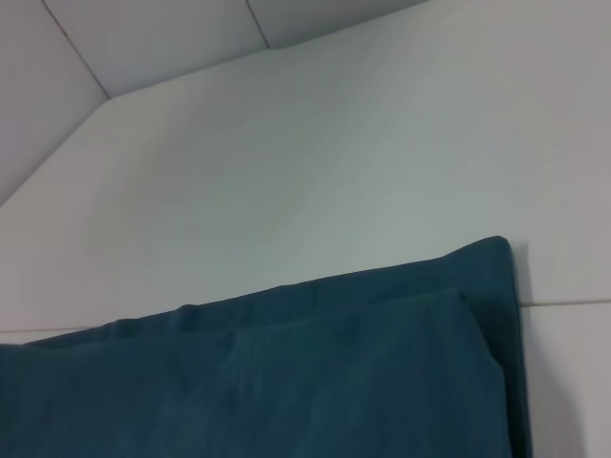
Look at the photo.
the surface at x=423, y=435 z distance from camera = 321 millimeters
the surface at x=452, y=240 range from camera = 441 millimeters
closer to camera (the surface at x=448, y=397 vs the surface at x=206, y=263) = the surface at x=448, y=397
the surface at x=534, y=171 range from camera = 464 millimeters
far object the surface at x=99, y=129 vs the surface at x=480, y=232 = the surface at x=99, y=129
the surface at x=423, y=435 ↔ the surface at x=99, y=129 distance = 901 millimeters
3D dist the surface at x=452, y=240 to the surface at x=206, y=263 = 240 millimeters
